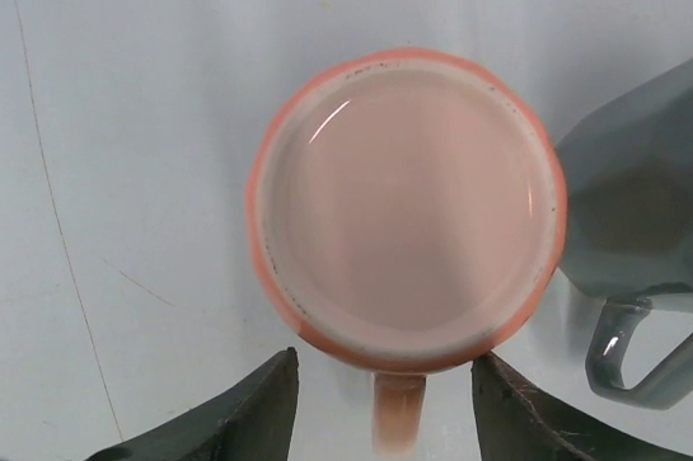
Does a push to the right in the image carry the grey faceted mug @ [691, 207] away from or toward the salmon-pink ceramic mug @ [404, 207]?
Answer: Away from.
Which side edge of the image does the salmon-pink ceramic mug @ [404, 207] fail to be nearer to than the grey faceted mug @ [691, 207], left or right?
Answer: Right.
